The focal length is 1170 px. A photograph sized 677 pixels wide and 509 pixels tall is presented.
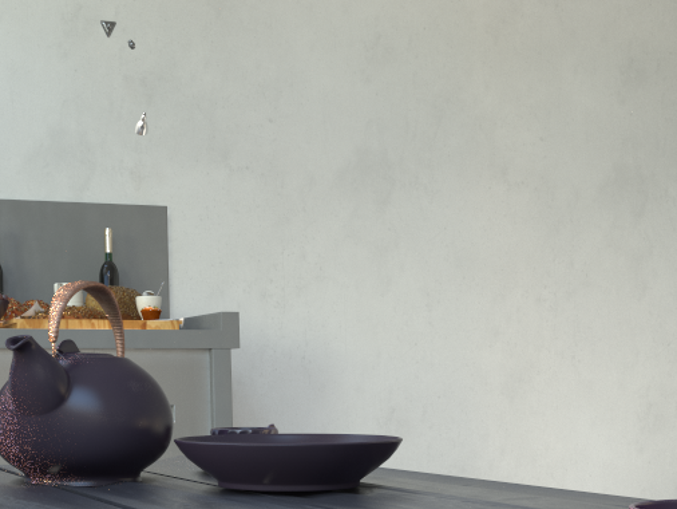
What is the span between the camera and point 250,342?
12.6 ft

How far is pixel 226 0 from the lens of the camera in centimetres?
394

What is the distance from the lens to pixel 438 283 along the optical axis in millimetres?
4196

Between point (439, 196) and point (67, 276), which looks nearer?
point (67, 276)

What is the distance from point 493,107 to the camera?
4.39 metres

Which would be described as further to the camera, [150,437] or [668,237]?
[668,237]

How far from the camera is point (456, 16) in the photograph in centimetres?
436

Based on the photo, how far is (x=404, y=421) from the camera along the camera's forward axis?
13.4 ft

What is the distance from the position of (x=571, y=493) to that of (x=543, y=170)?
341cm

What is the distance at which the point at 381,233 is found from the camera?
4114 millimetres

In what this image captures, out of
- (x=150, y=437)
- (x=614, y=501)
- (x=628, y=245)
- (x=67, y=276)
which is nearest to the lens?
(x=614, y=501)

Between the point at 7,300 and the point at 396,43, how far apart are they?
1.86m

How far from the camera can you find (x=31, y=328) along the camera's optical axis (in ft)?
9.61

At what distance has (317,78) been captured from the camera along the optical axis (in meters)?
4.06

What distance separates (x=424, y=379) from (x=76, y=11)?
1.70 m

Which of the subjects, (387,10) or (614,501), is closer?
(614,501)

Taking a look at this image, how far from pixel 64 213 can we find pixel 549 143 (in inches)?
73.3

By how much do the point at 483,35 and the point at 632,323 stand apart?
1.19 m

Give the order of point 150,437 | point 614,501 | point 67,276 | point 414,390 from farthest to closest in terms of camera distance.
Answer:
point 414,390 > point 67,276 > point 150,437 > point 614,501

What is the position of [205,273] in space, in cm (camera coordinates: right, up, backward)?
(-43, -6, -379)

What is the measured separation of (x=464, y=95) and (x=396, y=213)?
1.72 feet

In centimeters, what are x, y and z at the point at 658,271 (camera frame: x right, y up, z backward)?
(118, -7, -465)

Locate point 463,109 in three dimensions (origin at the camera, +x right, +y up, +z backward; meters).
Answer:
(0.44, 0.51, -4.33)
